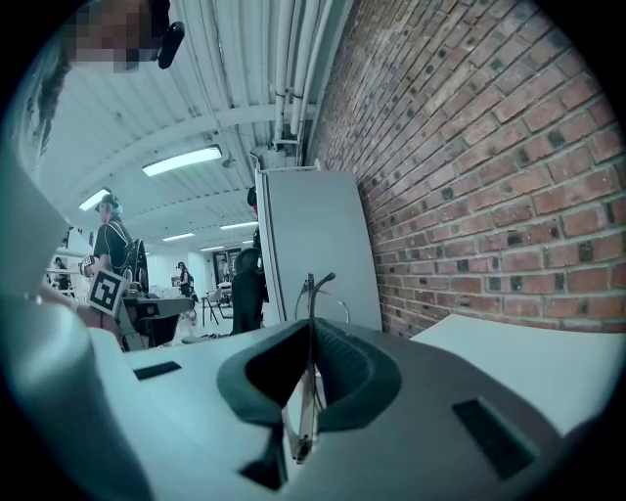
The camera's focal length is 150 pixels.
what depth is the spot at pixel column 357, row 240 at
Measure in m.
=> 0.73 metres
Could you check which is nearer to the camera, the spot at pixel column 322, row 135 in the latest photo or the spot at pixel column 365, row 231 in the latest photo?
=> the spot at pixel column 365, row 231 in the latest photo
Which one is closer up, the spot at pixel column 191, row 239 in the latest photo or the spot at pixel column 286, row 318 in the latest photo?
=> the spot at pixel column 286, row 318 in the latest photo
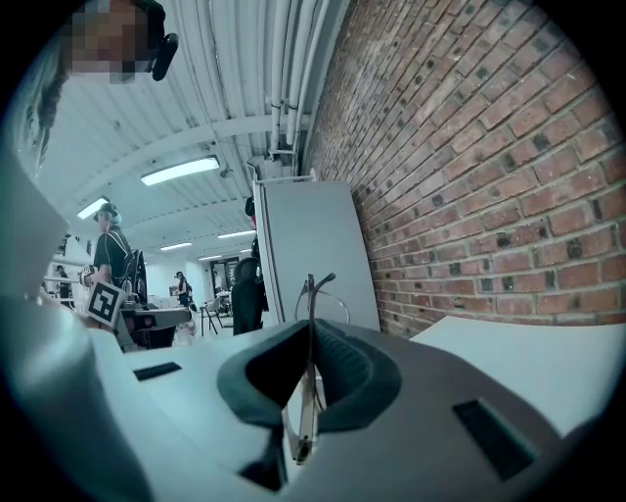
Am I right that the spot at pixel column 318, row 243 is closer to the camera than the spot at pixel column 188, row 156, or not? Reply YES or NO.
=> YES
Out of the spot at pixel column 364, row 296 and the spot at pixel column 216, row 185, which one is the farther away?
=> the spot at pixel column 216, row 185
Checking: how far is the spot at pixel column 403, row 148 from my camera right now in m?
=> 0.47 metres
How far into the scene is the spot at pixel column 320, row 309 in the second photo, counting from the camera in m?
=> 0.67 metres
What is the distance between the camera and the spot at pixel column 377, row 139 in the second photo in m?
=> 0.58 metres
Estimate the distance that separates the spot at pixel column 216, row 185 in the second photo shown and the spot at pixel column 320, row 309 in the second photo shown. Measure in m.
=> 2.93 metres
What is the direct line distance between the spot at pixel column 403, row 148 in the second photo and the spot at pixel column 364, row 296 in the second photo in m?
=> 0.70 metres
